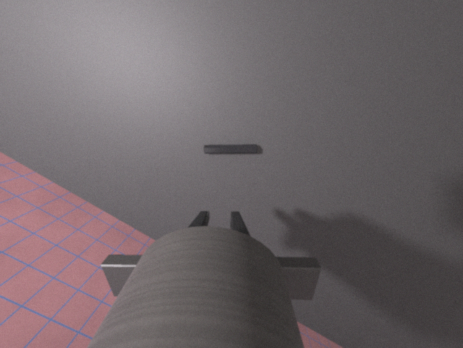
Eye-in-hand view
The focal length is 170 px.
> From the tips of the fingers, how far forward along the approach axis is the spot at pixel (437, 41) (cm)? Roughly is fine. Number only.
6
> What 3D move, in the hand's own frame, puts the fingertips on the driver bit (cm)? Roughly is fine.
1 to the right; 3 up; 6 forward
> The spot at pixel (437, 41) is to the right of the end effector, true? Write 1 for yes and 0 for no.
1
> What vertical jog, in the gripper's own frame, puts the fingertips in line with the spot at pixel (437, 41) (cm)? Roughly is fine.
11 up
